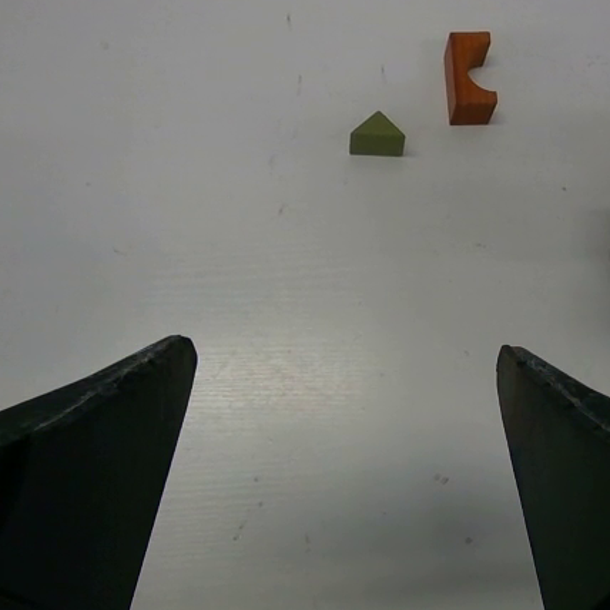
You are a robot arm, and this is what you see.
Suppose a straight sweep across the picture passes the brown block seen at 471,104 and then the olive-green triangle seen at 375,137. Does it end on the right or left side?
left

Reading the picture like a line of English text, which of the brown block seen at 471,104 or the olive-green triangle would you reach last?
the brown block

